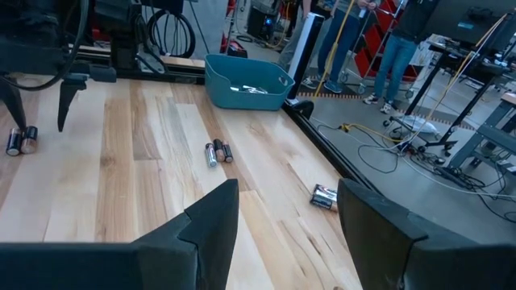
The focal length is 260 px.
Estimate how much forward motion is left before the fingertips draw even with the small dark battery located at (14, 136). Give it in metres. The forward offset of the small dark battery located at (14, 136) from the gripper's fingertips along the approach axis is 0.230 m.
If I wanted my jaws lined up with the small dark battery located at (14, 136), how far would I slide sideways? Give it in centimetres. Compared with the fingertips, the small dark battery located at (14, 136) sits off to the side by 34.2 cm left.
